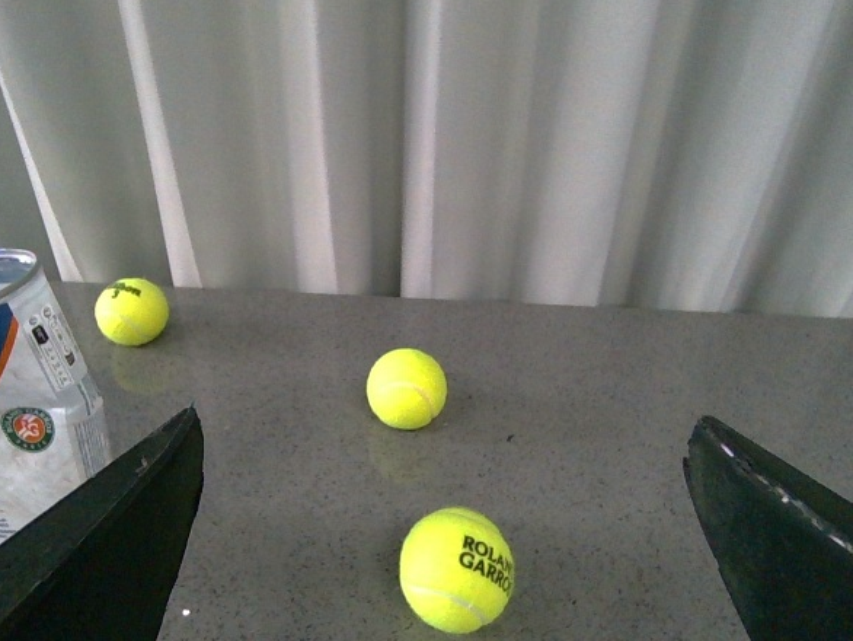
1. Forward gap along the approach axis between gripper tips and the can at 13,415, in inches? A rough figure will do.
5
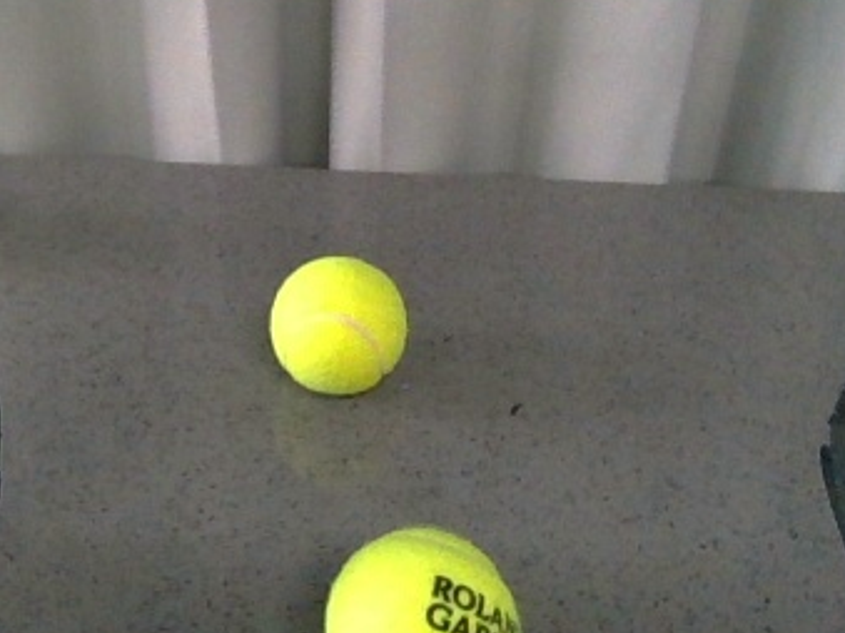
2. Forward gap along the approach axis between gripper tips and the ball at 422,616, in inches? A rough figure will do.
5
